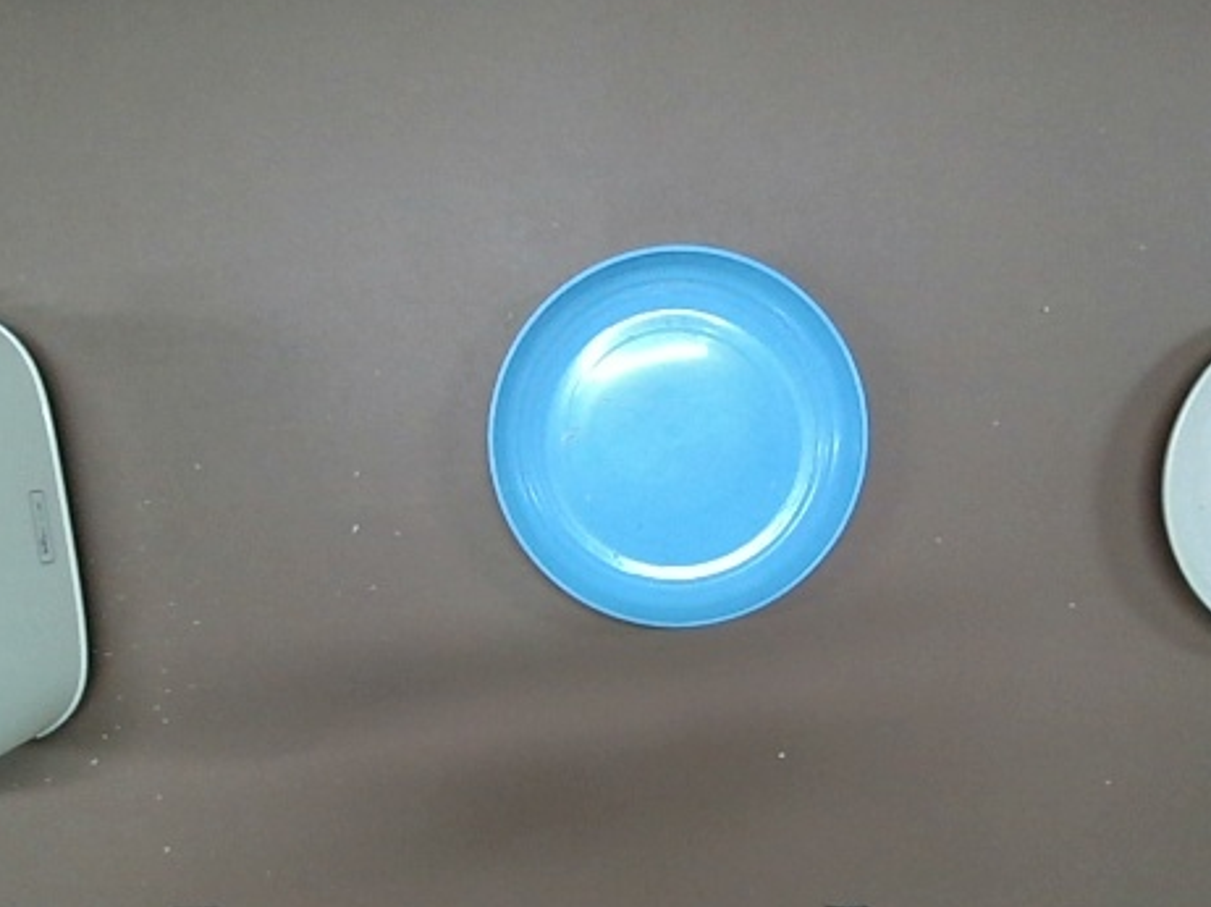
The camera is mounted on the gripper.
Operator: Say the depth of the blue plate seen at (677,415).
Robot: 542 millimeters.
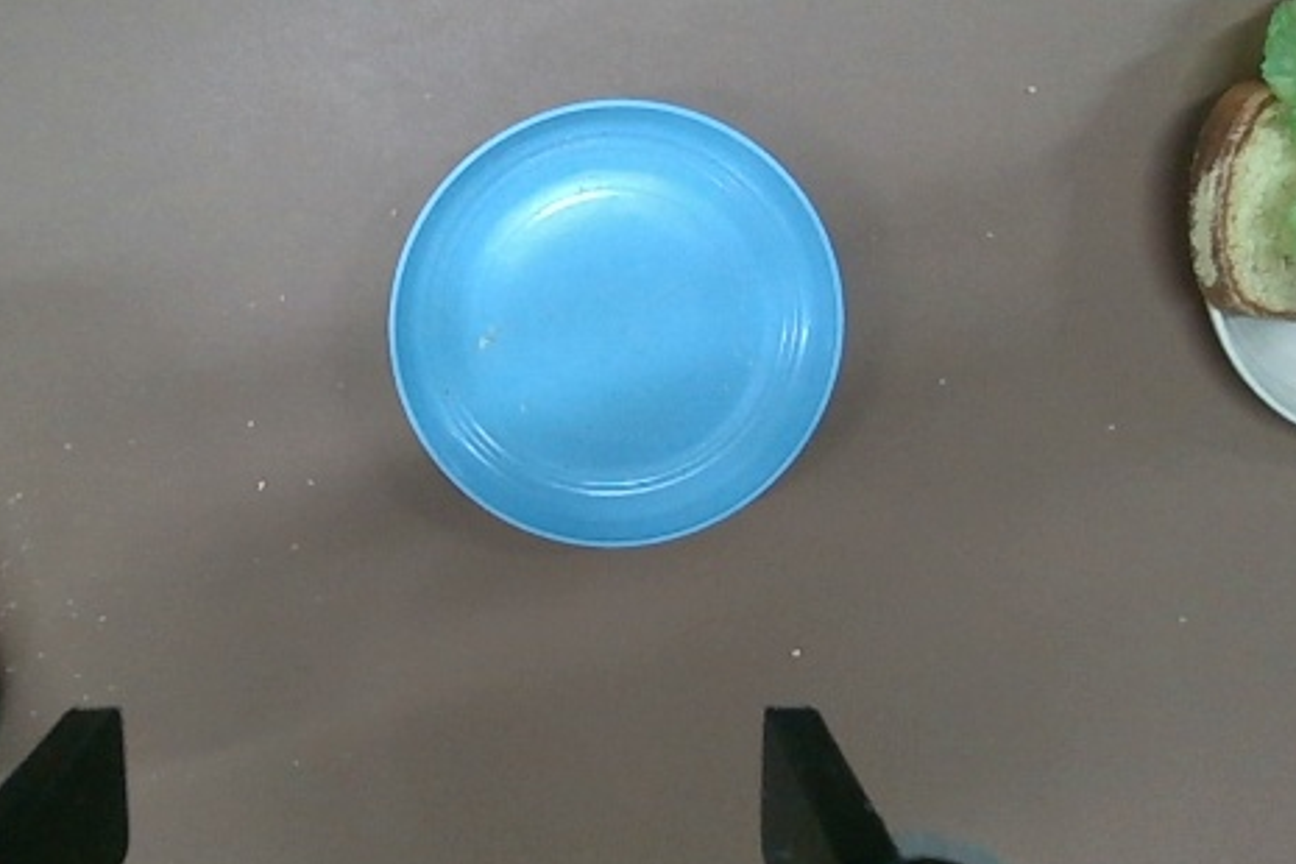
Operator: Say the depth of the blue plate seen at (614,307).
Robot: 485 millimeters.
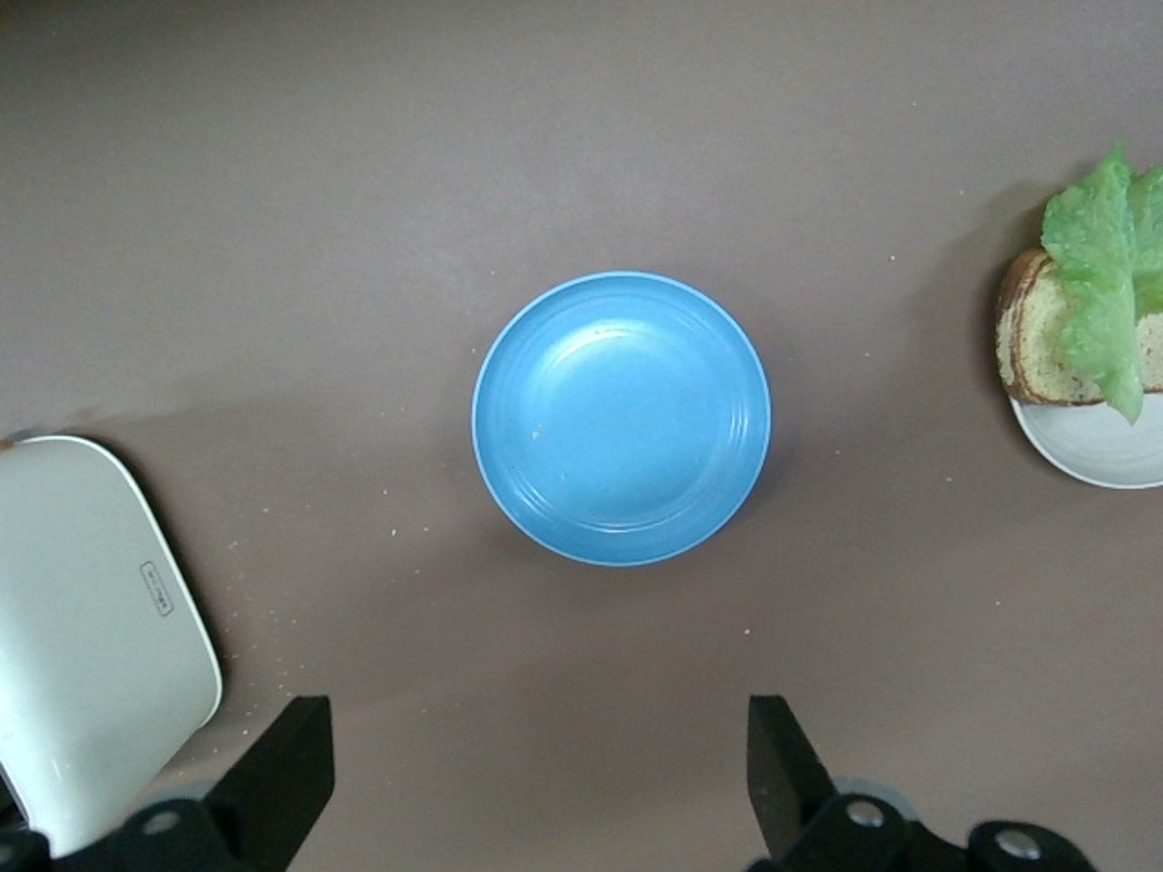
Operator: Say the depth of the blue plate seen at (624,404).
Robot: 480 millimeters.
